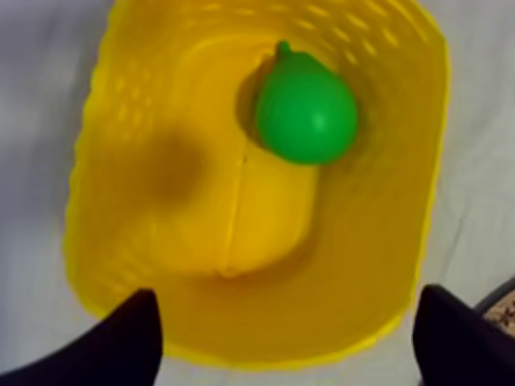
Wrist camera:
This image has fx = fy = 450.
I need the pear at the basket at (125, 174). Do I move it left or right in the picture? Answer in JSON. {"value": "left"}
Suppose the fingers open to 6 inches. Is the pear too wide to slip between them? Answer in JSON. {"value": false}
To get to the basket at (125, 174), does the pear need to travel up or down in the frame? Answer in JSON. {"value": "down"}
